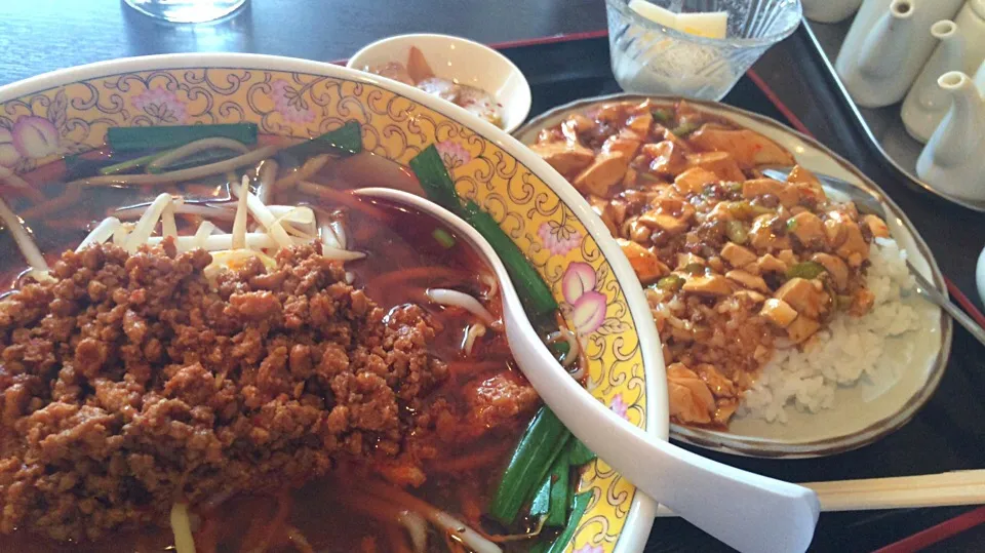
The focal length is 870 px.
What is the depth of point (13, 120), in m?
0.338
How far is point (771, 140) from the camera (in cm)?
51.9
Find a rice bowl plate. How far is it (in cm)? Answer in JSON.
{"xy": [844, 350], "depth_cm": 43.9}
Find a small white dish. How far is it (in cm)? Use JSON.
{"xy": [457, 68], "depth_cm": 53.5}
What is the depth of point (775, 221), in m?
0.455
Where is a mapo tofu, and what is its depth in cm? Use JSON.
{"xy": [714, 239], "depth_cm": 45.3}
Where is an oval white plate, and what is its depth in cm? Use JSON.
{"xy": [859, 399], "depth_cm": 42.3}
